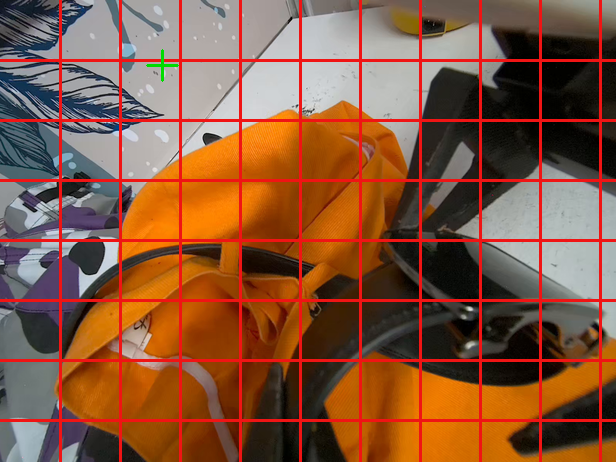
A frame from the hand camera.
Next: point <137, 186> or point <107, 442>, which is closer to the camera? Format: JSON {"result": "point <107, 442>"}
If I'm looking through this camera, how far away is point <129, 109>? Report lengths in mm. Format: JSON {"result_mm": 428}
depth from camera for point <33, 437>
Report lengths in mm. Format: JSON {"result_mm": 202}
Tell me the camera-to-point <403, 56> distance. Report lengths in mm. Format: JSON {"result_mm": 402}
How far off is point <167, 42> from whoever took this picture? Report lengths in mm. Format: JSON {"result_mm": 446}
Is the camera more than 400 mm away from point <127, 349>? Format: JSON {"result": false}
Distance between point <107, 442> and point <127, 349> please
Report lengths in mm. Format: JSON {"result_mm": 62}
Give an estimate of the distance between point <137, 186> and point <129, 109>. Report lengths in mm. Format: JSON {"result_mm": 127}
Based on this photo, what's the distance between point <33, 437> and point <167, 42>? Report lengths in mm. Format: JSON {"result_mm": 541}
